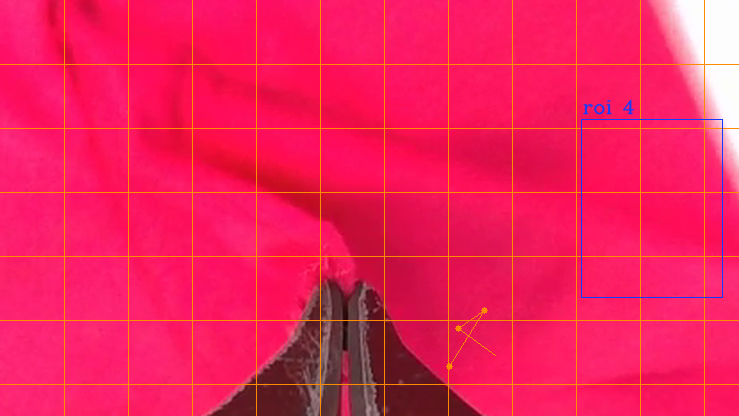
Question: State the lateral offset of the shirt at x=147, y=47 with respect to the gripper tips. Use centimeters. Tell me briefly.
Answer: From here, 4.8 cm left.

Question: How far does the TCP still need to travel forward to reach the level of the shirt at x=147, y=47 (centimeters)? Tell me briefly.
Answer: 5.9 cm in the pointing direction.

